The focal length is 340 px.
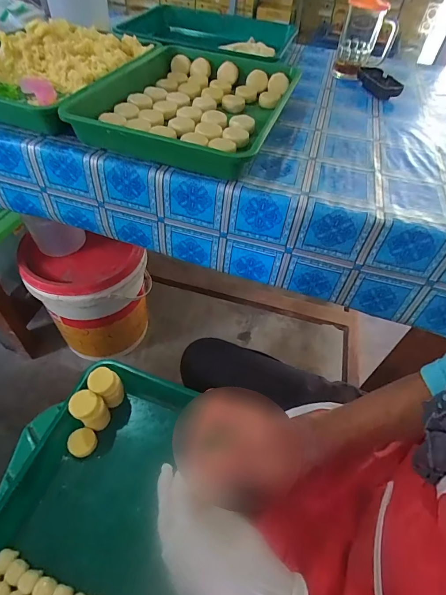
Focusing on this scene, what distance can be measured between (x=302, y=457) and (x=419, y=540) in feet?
0.366

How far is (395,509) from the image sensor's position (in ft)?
1.124

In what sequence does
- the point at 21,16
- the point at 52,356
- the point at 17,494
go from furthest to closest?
the point at 52,356 → the point at 21,16 → the point at 17,494

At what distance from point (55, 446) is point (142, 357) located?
2.045 feet

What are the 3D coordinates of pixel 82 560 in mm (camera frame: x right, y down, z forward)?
(-169, 316, 424)

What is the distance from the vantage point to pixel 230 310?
119.5 centimetres

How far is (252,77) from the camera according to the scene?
24.10 inches

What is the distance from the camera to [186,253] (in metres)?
0.540

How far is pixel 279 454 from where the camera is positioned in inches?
13.78

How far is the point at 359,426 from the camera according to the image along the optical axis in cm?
37.2

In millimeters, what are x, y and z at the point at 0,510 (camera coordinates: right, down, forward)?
(-283, 270, 444)

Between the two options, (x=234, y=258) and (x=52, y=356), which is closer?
(x=234, y=258)

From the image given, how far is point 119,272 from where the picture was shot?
0.862m

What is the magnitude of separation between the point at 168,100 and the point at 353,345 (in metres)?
0.851

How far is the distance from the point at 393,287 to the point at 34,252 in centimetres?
78.3

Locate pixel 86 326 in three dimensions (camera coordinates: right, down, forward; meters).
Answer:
(-0.367, 0.079, 0.926)

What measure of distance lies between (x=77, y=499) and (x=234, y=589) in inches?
11.16

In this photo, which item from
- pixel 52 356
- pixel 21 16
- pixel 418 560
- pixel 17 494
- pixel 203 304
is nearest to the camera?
pixel 418 560

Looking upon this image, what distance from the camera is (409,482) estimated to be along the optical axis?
0.346 meters

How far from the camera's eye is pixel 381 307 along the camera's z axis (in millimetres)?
505

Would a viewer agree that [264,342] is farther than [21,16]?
Yes

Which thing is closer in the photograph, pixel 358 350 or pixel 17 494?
pixel 17 494

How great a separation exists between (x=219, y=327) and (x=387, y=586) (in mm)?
926
